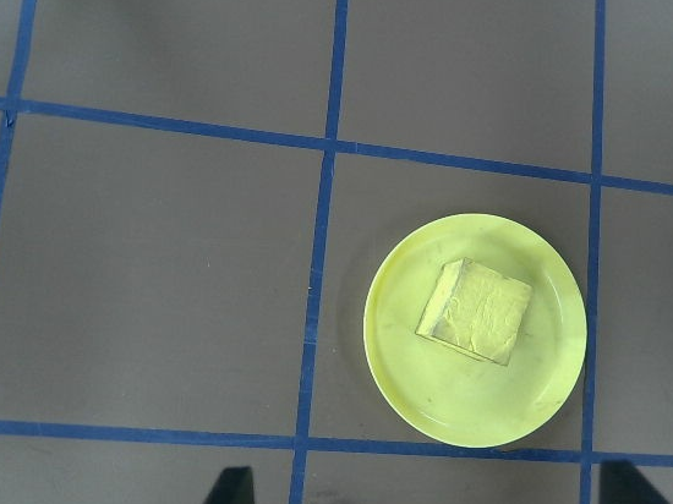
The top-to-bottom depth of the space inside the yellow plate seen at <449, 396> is 13 millimeters.
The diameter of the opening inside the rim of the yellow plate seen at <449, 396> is 174 millimeters.
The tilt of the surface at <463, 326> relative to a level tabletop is 1 deg.
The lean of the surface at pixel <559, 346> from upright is 68 deg.
